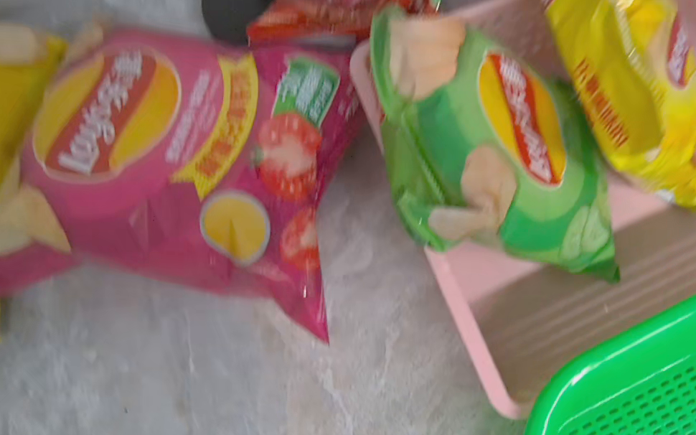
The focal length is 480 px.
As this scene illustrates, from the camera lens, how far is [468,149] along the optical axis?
24.1 centimetres

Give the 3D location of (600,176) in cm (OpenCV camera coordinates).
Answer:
(16.8, -2.6, 29.4)

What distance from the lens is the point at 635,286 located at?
1.109ft

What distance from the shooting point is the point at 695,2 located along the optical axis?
37.8 cm

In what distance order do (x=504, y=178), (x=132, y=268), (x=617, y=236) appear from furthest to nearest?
1. (x=617, y=236)
2. (x=132, y=268)
3. (x=504, y=178)

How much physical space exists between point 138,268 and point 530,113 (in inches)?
9.82

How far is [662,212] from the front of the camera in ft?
1.155

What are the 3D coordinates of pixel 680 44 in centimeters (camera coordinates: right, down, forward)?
(20.1, -10.0, 26.1)

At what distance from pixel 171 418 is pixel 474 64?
0.300 metres

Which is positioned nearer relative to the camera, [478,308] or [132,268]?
[132,268]

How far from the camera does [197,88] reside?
32.2cm

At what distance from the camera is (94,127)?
12.87 inches

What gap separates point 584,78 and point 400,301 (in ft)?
0.644

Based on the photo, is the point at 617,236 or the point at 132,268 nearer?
the point at 132,268

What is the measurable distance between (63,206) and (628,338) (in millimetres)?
323

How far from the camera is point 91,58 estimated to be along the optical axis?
35.0cm

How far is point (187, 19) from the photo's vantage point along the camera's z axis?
1.518 ft

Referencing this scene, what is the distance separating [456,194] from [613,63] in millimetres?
106

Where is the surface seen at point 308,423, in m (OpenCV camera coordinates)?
(-0.025, 0.137, 0.349)

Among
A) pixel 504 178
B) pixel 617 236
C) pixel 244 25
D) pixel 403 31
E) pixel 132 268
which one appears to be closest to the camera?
pixel 504 178

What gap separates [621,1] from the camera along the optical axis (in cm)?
23.3

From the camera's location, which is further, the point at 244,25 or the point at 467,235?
the point at 244,25

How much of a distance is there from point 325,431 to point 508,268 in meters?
0.175
